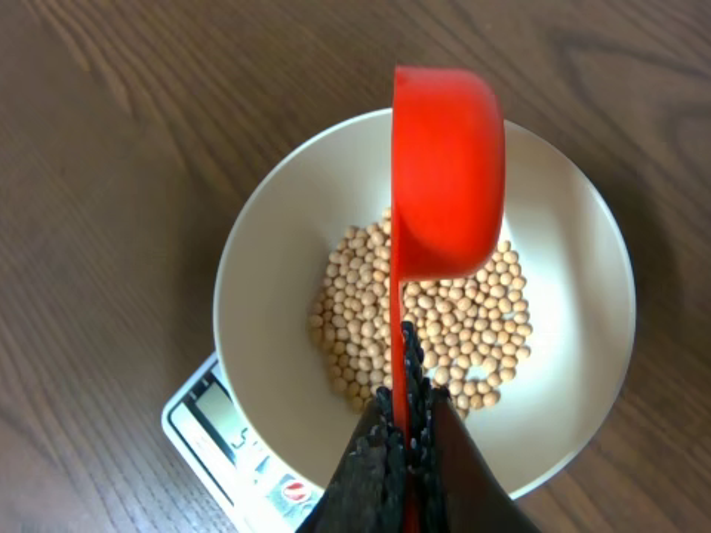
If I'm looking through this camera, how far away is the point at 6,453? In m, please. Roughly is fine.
around 0.32 metres
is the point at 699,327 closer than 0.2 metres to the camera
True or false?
false
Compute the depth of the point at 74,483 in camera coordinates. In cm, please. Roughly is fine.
around 30 centimetres
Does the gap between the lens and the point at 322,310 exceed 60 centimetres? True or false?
false
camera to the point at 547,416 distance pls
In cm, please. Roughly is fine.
around 19 centimetres
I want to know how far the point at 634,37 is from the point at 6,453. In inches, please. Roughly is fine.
around 19 inches
